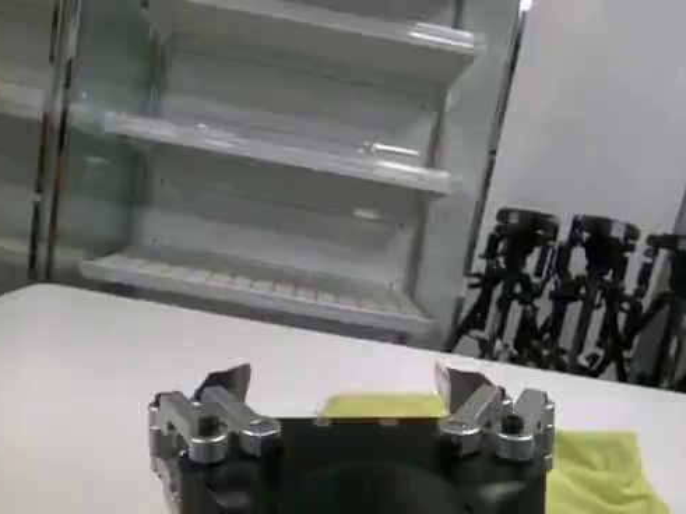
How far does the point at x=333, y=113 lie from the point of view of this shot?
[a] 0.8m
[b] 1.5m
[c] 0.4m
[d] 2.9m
b
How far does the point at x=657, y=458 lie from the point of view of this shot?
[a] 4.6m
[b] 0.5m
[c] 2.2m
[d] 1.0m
b
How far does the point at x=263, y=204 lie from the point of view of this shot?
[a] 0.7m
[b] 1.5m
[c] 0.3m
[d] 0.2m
b
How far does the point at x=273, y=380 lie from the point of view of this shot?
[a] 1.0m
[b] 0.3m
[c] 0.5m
c
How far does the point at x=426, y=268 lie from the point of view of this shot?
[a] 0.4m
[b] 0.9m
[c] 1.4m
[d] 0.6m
c
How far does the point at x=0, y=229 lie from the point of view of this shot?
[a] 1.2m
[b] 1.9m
a
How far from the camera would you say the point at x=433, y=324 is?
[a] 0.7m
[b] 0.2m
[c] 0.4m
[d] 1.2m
d
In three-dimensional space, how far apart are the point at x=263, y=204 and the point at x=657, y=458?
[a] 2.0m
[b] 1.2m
b
